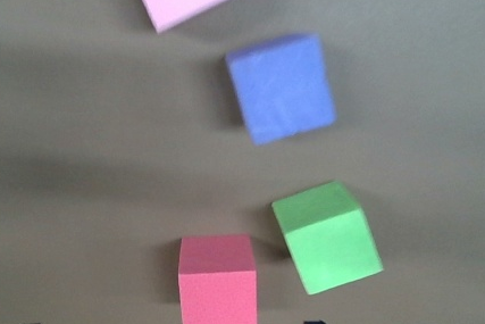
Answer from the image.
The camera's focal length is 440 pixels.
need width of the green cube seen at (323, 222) 2.3 in
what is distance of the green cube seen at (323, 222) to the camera 12.7 in
